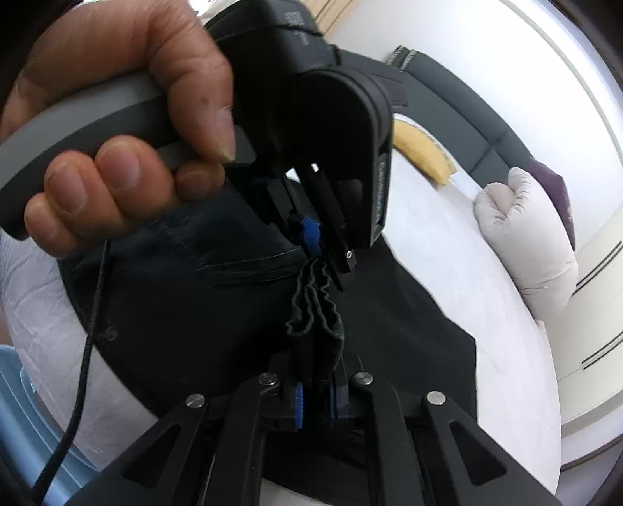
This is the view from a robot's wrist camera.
[INFO] distant one of the spot at pixel (410, 140), the spot at pixel (372, 329): the spot at pixel (410, 140)
[INFO] how much farther the spot at pixel (351, 378) is than the spot at pixel (254, 421): 0.026 meters
[INFO] the spot at pixel (396, 216) distance from viewpoint: 0.390 meters
